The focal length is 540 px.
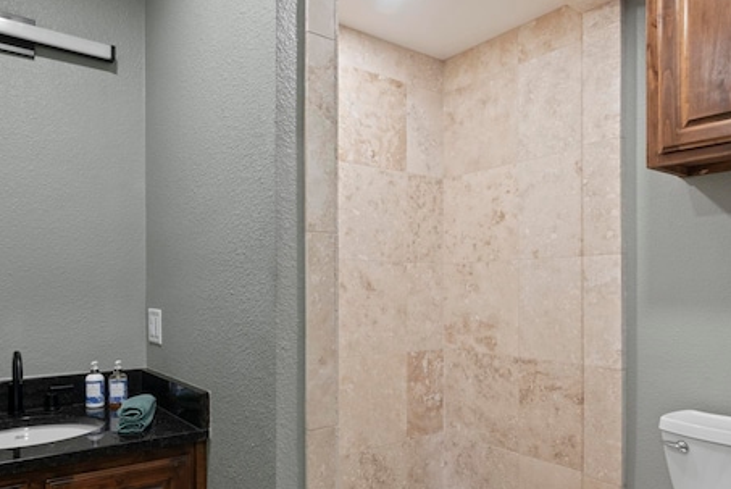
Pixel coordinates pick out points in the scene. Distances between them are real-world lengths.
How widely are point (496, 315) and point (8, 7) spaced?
262 cm

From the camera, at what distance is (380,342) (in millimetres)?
2900

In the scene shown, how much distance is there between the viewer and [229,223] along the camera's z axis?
1.60 m

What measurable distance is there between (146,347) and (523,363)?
6.20 ft

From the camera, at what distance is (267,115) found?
57.5 inches

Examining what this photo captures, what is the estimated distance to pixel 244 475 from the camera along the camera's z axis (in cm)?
149

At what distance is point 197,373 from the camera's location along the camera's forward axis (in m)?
1.75

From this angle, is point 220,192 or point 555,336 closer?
point 220,192

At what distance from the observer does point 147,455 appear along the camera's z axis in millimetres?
1572

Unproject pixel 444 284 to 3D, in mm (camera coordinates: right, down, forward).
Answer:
(463, 246, 3267)

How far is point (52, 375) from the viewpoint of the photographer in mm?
1898

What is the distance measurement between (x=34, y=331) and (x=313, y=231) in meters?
1.25

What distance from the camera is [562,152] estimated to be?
2.79 m

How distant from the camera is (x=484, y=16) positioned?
2.88 meters

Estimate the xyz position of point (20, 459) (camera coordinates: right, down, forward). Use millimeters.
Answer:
(-938, 582, 1334)

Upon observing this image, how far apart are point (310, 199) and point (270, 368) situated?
46cm

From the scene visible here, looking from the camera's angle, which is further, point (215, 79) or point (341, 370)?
point (341, 370)

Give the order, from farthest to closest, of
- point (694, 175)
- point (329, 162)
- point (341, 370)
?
point (341, 370)
point (694, 175)
point (329, 162)

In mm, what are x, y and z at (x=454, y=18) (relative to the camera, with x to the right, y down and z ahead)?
(436, -1137, 2867)

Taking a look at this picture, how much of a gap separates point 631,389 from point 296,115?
1877 mm

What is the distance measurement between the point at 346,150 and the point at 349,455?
1.59 meters

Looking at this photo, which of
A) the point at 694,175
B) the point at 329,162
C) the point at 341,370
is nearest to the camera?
the point at 329,162

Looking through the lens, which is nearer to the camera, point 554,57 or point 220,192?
point 220,192
